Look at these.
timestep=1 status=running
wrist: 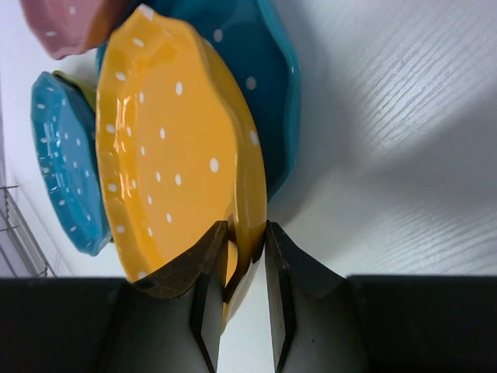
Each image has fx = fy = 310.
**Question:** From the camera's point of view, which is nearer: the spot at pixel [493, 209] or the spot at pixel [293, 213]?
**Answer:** the spot at pixel [493, 209]

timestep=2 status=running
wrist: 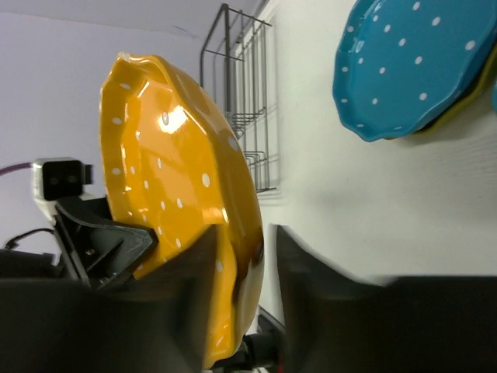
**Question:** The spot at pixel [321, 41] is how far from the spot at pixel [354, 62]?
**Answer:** 13.9 centimetres

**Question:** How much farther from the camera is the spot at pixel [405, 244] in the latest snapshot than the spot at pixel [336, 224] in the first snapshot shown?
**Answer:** 15.5 centimetres

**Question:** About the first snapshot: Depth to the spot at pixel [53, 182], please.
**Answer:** 39.4 centimetres

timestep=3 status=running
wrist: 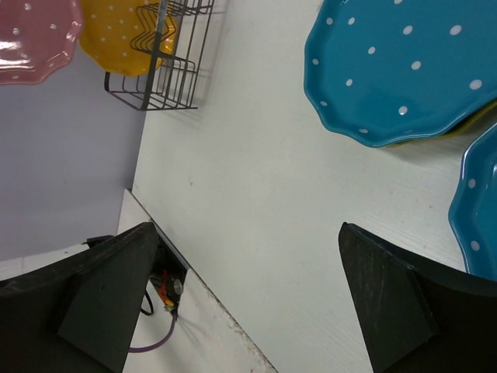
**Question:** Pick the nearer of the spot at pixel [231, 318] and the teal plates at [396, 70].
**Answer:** the teal plates at [396, 70]

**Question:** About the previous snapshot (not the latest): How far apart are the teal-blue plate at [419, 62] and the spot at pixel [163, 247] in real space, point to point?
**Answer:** 27.9 centimetres

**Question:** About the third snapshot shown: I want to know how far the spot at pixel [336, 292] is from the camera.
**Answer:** 32.7 centimetres

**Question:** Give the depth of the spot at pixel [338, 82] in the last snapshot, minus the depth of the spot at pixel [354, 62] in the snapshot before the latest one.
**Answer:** -7.2 centimetres

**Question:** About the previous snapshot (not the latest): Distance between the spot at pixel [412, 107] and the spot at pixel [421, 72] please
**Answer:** 3.3 centimetres

